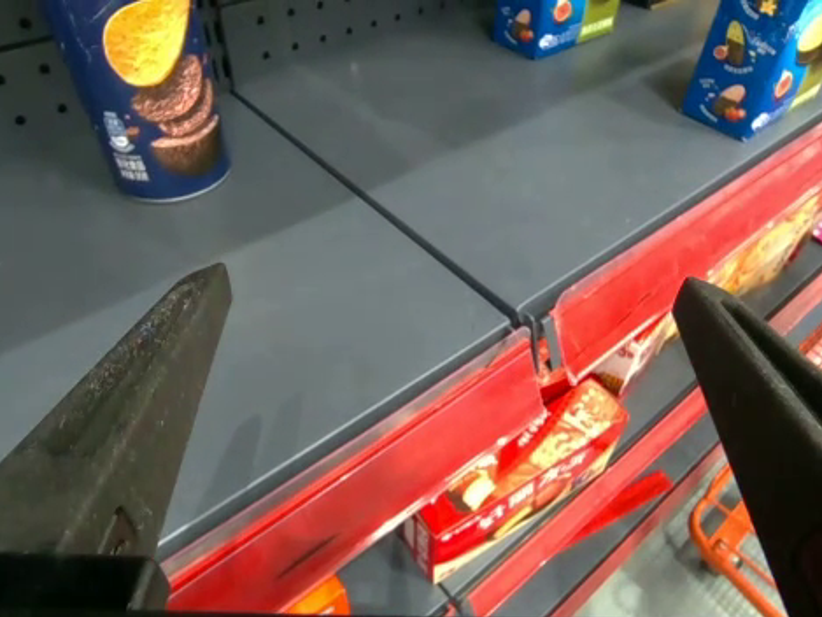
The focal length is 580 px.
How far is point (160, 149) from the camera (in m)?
0.27
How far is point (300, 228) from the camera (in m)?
0.28
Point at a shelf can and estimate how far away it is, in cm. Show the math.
Location: (135, 88)
Opposite edges: (85, 105), (212, 80)
Span in pixels = √((212 - 85)² + (105 - 80)²) = 129 px
Real span ≈ 5.8 cm
Depth = focal length × real span / span in pixels = 580 × 5.8 / 129 = 26.1 cm
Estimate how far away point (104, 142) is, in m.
0.28
